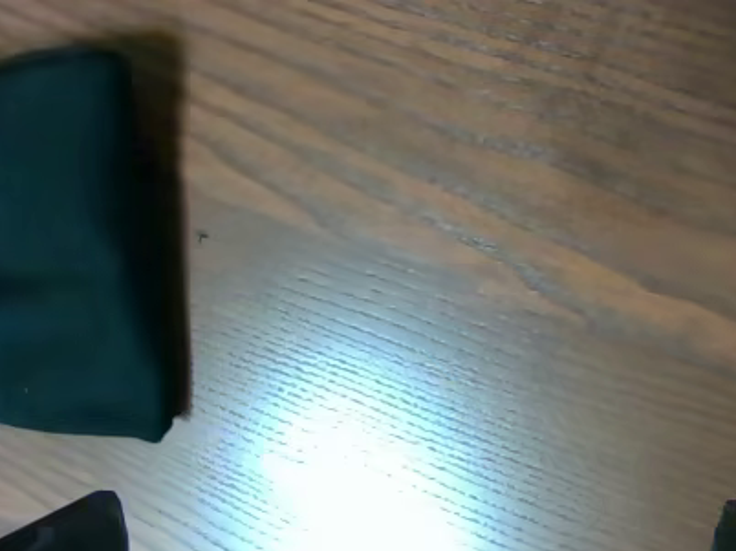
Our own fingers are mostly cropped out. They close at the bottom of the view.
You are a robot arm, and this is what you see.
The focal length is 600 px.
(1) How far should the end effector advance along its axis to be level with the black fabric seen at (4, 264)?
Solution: Roughly 6.7 in.
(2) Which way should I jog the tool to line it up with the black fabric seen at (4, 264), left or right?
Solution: Left.
